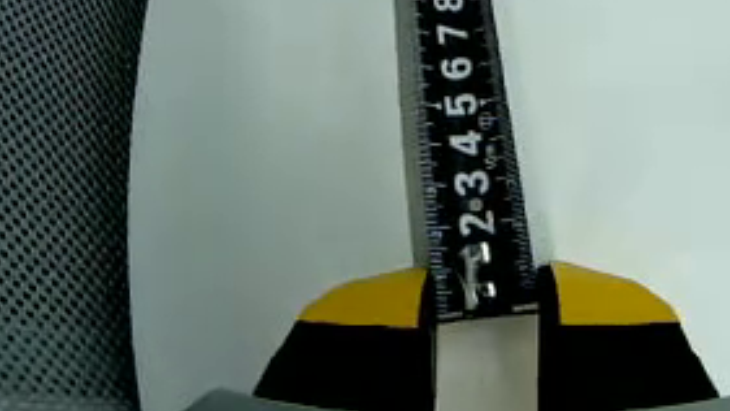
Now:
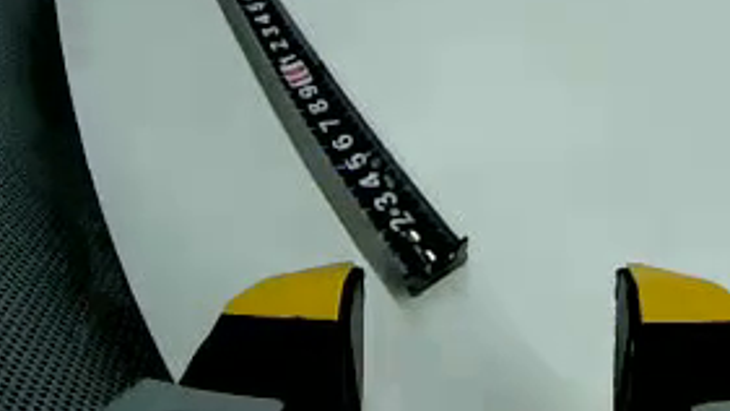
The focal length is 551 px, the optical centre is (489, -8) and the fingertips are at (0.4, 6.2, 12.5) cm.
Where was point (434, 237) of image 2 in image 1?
[508, 266]
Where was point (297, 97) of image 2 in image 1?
out of view
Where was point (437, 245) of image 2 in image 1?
[505, 278]
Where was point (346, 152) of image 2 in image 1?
[455, 85]
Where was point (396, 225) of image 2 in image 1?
[468, 224]
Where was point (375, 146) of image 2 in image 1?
[495, 95]
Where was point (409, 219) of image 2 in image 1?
[488, 225]
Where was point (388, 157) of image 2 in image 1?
[505, 118]
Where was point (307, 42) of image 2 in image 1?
out of view
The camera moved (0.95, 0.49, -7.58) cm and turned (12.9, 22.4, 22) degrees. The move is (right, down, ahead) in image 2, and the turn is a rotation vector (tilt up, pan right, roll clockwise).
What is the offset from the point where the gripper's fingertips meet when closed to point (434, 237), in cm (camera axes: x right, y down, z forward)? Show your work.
Match in image 1: (508, 266)
Lens distortion: large, but it mostly cancels out here
Corrected for the turn = (508, 266) rotated by (-12.9, -22.4, -22) degrees = (427, 463)
Parallax in y = 463 - 237 = 226 px
Pixels from centre = 463 - (-8) = 471 px
Depth = (focal length * move down - pixels from centre * move ahead) / parallax = (551 * 0.49 - 471 * (-7.58)) / 226 = (269.99 - (-3570.18)) / 226 = 3840.17 / 226 = 17.0 cm
Right of the camera ≈ -1.8 cm
Down from the camera ≈ 8.1 cm
From the fingertips = (right, down, depth) - fingertips = (-1.8, 8.1, 17.0) - (0.4, 6.2, 12.5) = (-2.2, 1.9, 4.5) cm
Between the fingers? no
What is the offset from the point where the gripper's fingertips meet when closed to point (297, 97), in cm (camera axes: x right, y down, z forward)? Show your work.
Match in image 1: out of view, so can't triangulate
Depth by eye ≈ 20.8 cm
Right of the camera ≈ -7.7 cm
Down from the camera ≈ 4.2 cm
From the fingertips = (right, down, depth) - fingertips = (-7.7, 4.2, 20.8) - (0.4, 6.2, 12.5) = (-8.1, -2.0, 8.3) cm
Between the fingers? no
